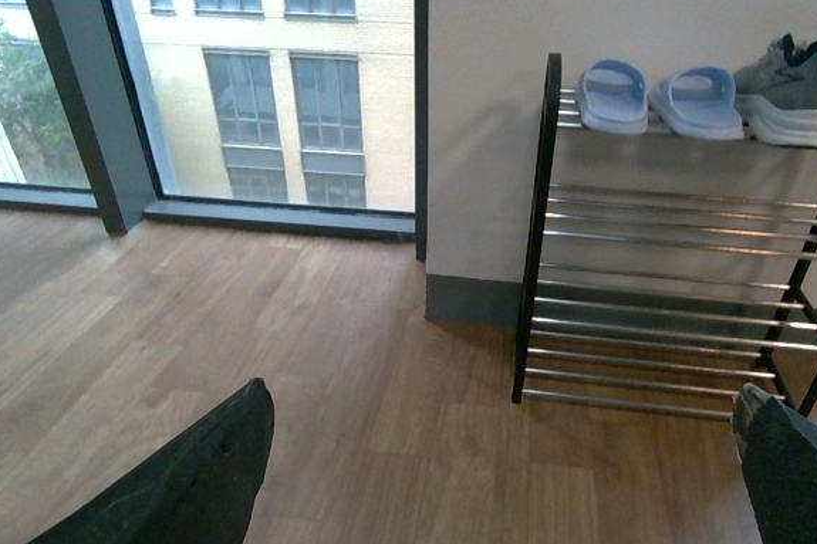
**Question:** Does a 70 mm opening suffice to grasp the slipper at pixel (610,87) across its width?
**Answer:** Nope

